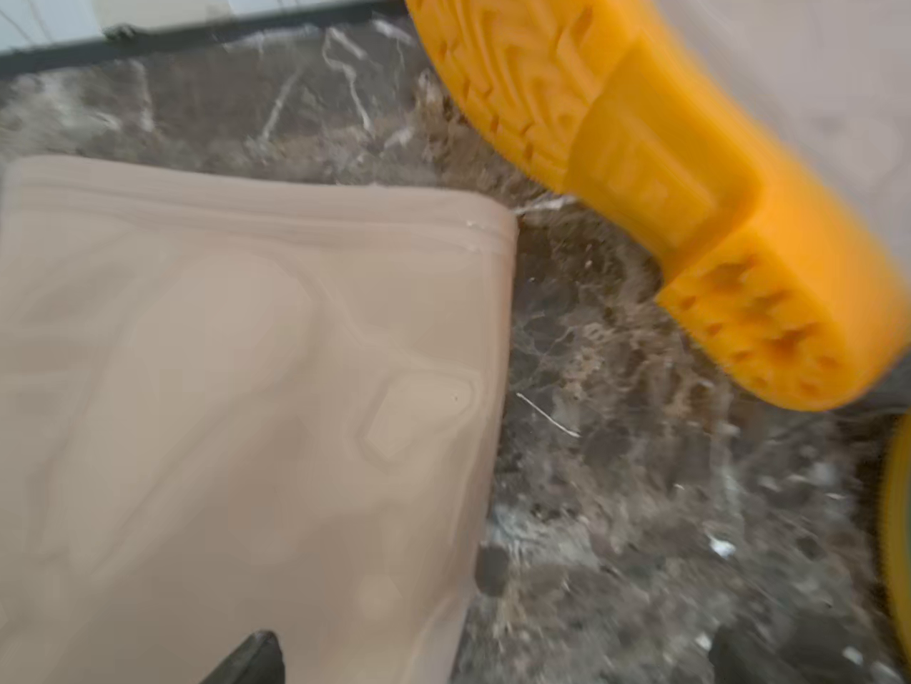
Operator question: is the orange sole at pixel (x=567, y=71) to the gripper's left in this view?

No

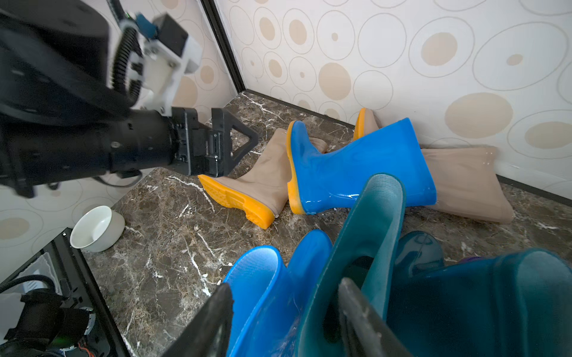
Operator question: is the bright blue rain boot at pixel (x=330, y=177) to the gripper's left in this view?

No

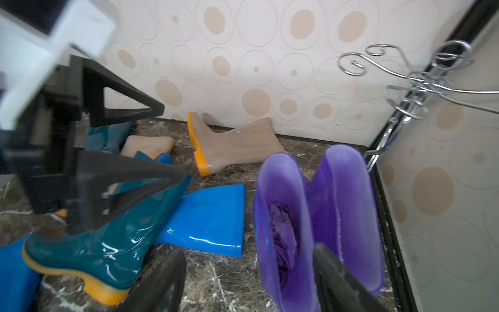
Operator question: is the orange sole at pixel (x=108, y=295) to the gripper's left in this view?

Yes

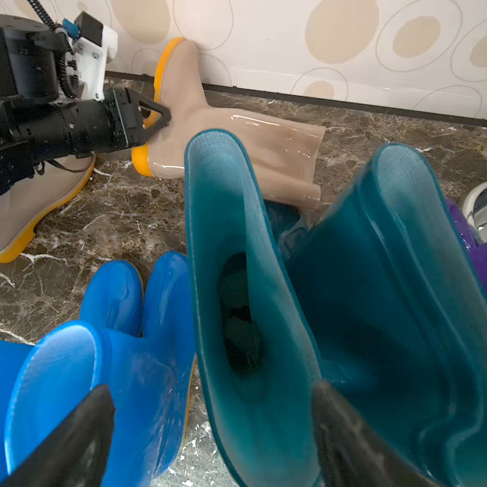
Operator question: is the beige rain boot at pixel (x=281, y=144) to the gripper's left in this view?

No

